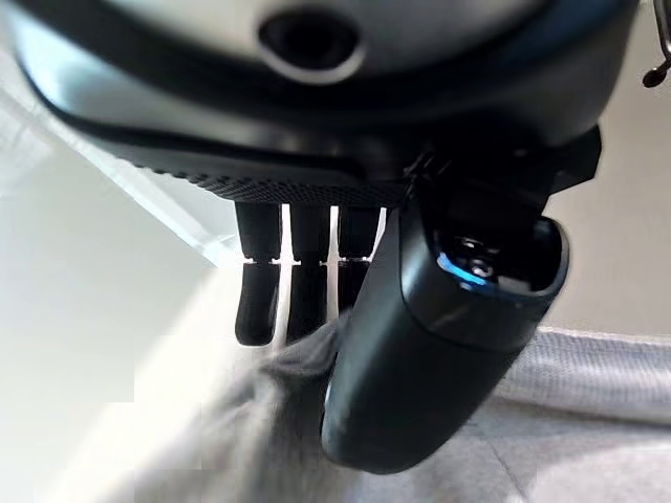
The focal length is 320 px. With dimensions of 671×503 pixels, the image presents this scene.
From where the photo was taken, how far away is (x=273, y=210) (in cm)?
12.9

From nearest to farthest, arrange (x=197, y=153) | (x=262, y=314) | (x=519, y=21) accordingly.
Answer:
(x=519, y=21), (x=197, y=153), (x=262, y=314)

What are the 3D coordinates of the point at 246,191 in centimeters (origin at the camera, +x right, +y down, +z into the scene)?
(-2.6, -1.8, 8.0)

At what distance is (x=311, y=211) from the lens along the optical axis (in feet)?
0.41

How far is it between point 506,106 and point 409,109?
16mm

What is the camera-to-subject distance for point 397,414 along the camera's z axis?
3.32 inches

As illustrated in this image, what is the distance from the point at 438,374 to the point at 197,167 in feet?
0.23

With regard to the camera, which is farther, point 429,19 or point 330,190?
point 330,190

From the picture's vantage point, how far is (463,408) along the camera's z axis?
80 millimetres

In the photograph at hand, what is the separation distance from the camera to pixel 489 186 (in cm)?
6.7

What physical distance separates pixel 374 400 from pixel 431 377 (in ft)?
0.06

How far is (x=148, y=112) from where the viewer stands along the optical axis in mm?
53

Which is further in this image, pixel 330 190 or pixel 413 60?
pixel 330 190

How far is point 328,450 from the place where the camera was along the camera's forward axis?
108 millimetres

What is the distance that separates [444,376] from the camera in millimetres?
72

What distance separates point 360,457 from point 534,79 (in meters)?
0.11

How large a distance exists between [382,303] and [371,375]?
0.066 feet

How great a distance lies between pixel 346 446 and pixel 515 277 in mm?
74

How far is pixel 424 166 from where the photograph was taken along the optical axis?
62 millimetres

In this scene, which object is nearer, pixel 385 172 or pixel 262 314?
pixel 385 172

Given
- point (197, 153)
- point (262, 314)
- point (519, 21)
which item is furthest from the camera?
point (262, 314)

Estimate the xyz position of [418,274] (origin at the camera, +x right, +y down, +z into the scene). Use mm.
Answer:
(14, 2, 63)

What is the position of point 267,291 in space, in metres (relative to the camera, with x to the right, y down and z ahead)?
(-0.037, 0.013, 0.143)
